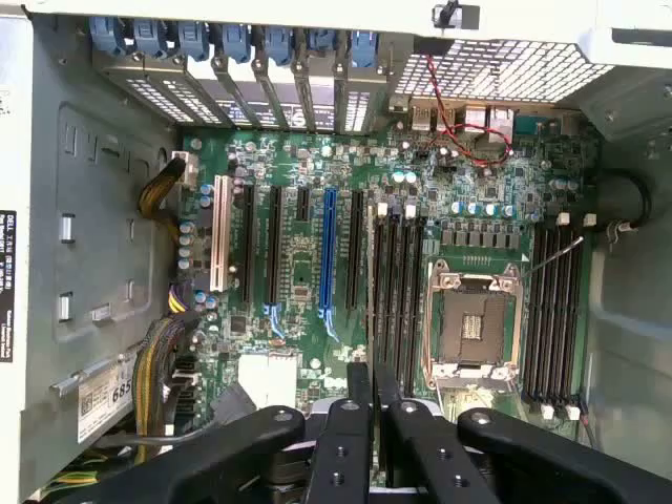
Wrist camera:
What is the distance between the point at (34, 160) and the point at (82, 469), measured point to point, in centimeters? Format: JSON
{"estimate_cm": 18.0}
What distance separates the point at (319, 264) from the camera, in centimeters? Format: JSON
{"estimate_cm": 31.7}
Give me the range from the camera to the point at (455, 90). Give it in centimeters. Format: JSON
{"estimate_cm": 26.6}
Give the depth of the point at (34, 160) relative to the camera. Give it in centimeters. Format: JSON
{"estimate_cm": 17.2}
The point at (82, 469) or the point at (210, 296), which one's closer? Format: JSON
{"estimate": "point at (82, 469)"}
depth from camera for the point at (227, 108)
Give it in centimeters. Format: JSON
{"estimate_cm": 26.5}
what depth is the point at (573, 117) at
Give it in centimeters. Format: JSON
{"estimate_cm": 29.5}
